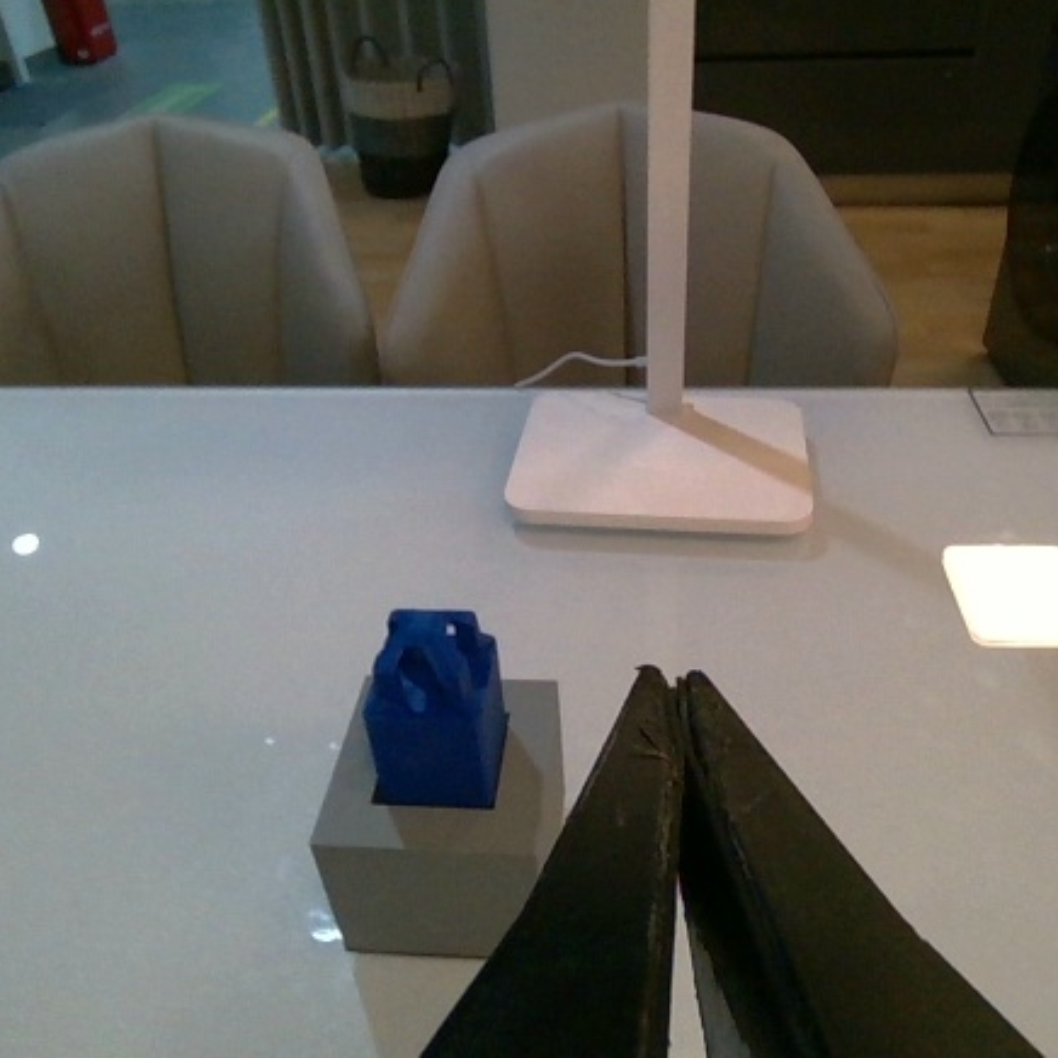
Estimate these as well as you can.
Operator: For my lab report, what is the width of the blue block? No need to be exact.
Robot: 6 centimeters.
